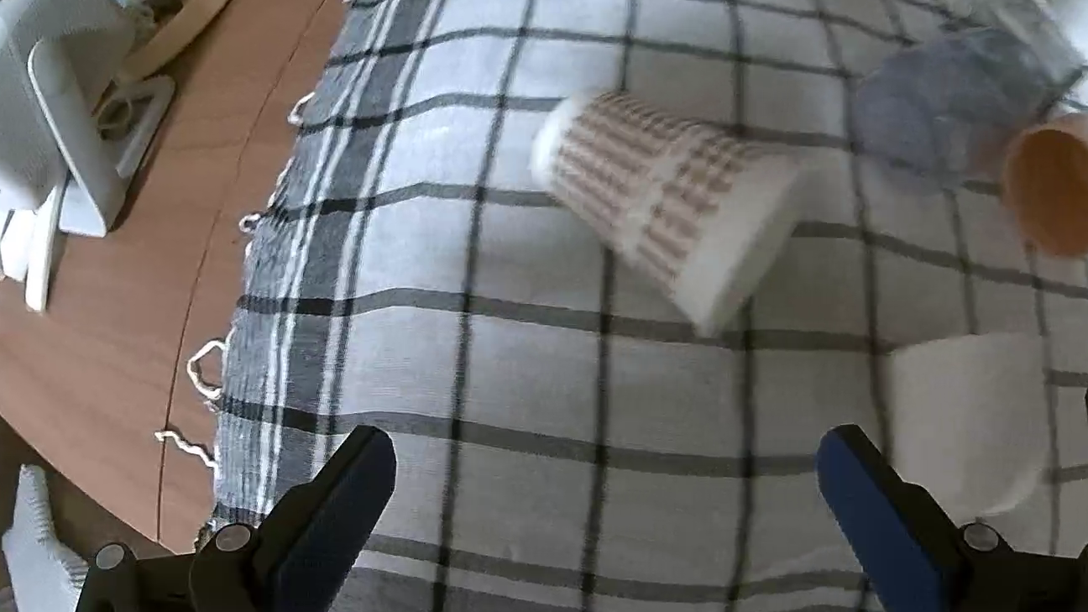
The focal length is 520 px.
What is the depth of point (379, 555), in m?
0.180
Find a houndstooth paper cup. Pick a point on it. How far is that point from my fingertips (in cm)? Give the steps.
Where the fingertips would meet: at (605, 417), depth ≈ 13.1 cm
Houndstooth paper cup: at (698, 207), depth ≈ 16.0 cm
Forward = object depth − fingertip depth = 16.0 − 13.1 = 2.9 cm
Right of the fingertips ≈ 2.9 cm
Down from the fingertips ≈ -5.8 cm
Distance = √(forward² + right² + down²) = √(2.9² + 2.9² + (-5.8)²) = 7.1 cm
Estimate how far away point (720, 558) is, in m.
0.178
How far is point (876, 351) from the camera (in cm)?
20.4
